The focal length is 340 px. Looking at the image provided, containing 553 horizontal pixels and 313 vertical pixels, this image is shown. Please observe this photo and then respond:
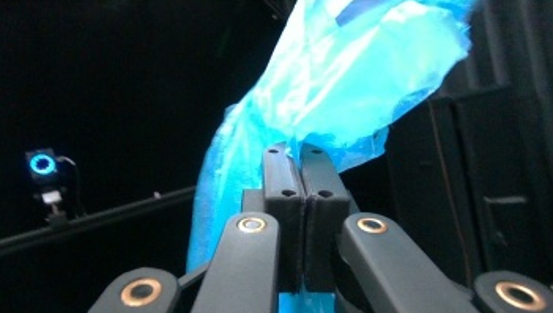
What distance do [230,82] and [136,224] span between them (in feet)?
2.172

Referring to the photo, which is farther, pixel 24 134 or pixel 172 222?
pixel 172 222

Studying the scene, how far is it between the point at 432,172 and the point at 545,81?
85.8cm

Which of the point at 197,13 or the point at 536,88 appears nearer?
the point at 197,13

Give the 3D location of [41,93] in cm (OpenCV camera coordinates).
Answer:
(-70.9, -19.0, 98.9)

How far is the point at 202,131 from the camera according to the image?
1.310 m

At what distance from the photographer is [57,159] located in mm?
1001

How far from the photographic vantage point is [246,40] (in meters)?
1.452

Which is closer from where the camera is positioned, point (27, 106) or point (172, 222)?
point (27, 106)

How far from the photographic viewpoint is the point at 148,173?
117.8 centimetres

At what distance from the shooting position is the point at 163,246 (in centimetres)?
118.3

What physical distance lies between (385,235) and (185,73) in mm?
1303

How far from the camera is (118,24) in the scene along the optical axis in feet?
3.706

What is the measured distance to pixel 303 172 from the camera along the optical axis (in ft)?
0.315

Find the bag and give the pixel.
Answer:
(334, 85)

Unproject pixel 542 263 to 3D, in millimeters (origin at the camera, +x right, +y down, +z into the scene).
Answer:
(1324, 534, 1773)

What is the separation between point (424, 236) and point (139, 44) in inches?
54.42

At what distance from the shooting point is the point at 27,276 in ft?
3.079
